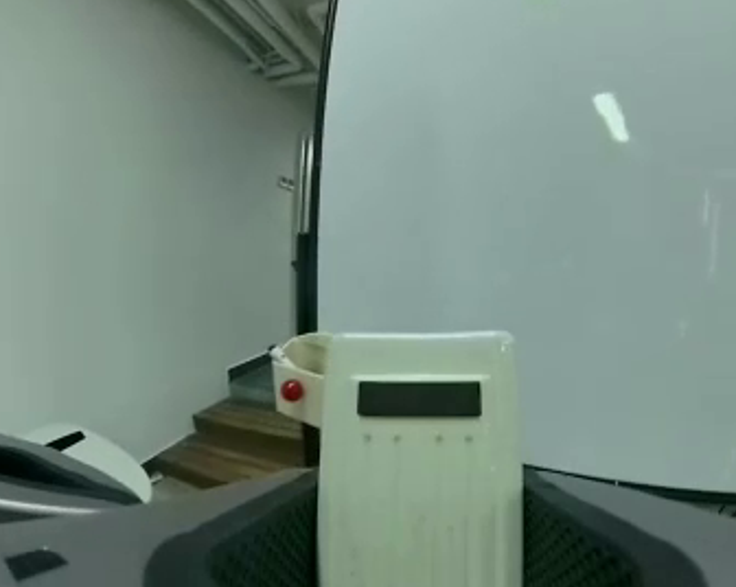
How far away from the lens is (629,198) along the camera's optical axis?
0.973ft

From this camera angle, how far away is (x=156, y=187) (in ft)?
5.432

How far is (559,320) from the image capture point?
1.155 ft

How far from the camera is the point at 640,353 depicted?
299 millimetres

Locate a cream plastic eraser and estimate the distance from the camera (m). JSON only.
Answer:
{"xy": [412, 524], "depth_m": 0.070}

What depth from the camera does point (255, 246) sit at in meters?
2.455

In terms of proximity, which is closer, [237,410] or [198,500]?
[198,500]

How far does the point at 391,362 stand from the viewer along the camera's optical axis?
8.9 cm

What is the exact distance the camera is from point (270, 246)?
8.607ft

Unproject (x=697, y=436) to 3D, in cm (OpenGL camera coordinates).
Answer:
(38.6, -17.2, -25.8)

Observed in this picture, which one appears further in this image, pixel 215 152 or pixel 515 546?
pixel 215 152

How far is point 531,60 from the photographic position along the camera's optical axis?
1.130ft

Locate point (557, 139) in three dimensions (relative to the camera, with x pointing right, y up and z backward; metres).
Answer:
(0.221, 0.190, -0.338)

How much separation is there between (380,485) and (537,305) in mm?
356

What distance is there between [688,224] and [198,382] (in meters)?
2.313

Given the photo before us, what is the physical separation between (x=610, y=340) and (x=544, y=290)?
0.100 m

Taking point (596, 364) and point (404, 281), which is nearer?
point (596, 364)

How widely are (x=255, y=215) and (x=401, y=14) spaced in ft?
7.166
